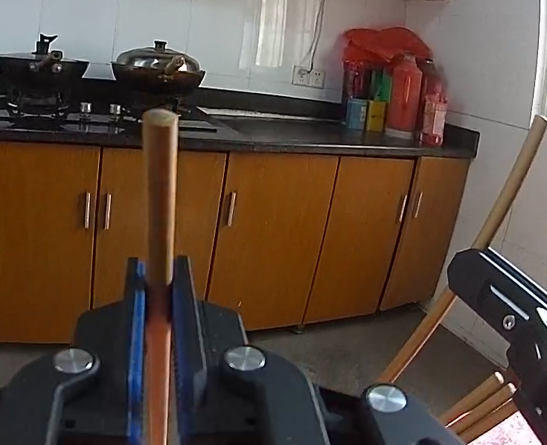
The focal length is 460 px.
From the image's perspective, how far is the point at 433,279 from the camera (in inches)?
78.88

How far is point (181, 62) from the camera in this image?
132.8cm

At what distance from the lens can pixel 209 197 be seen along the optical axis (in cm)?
133.7

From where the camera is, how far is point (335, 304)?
1756mm

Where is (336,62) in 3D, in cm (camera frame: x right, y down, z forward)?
(31.3, -71.3, 200.5)

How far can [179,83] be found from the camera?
135.2cm

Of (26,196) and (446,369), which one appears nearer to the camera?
(26,196)

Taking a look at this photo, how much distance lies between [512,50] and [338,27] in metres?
0.808

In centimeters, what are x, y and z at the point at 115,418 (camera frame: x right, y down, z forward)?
(-2.3, 3.2, 6.5)

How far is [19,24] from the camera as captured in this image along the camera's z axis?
1340mm

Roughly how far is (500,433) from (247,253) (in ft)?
3.512

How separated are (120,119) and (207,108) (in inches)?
22.99

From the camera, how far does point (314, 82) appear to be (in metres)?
1.983

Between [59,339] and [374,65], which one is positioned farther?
[374,65]

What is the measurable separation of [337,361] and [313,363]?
100mm

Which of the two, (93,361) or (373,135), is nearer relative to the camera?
(93,361)

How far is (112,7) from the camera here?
1.480 m

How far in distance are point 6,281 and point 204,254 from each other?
1.981 feet

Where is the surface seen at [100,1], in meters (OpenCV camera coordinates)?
(-0.613, -0.813, 1.453)

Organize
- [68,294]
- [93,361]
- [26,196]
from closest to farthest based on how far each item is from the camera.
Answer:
[93,361] < [26,196] < [68,294]

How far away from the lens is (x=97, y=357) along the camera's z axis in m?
0.074

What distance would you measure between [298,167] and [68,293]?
80.5 cm

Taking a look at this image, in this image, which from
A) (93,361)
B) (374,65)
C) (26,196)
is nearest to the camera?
(93,361)
